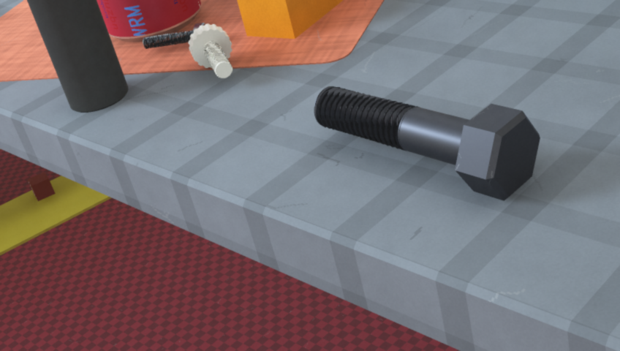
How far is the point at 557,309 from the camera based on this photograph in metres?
0.235

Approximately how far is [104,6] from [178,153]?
5.65 inches

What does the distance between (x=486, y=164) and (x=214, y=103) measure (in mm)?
154

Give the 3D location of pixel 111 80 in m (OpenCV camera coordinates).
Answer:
(-0.090, -0.043, 0.406)

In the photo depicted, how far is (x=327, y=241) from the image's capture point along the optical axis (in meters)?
0.289

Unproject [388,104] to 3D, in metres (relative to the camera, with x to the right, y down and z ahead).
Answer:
(0.027, -0.025, 0.310)

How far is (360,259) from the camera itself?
11.05 inches

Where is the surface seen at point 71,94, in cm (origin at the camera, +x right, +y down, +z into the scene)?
(-10.8, -3.7, 40.6)

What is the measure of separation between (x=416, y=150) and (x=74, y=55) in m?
0.174

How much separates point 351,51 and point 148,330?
4.478 feet

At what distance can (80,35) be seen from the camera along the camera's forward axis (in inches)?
15.36

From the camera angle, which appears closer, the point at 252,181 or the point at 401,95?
the point at 252,181

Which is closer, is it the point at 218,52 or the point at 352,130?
the point at 352,130

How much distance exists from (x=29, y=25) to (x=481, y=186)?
35.0 centimetres

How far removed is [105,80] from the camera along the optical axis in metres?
0.404

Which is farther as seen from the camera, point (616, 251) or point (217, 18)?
point (217, 18)

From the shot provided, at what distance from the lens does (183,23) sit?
0.469 meters

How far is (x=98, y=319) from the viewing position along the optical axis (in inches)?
68.64

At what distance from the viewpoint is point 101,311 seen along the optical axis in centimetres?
176.5

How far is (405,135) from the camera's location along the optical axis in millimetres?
299

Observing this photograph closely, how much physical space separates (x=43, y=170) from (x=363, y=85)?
6.896 feet

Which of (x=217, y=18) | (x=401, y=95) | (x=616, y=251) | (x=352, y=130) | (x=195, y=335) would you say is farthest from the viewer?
(x=195, y=335)

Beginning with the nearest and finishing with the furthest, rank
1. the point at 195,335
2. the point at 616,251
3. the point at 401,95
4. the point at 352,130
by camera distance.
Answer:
the point at 616,251, the point at 352,130, the point at 401,95, the point at 195,335
